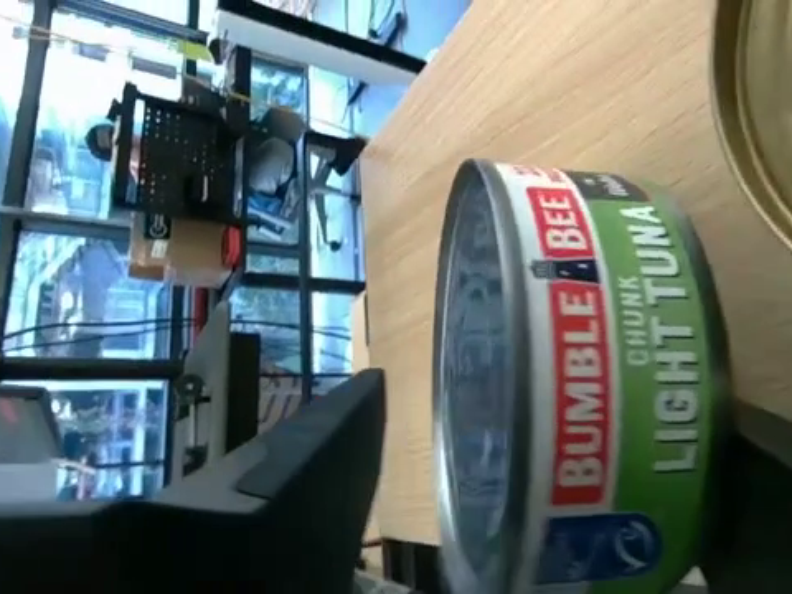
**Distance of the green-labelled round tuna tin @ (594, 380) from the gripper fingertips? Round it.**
0.04 metres

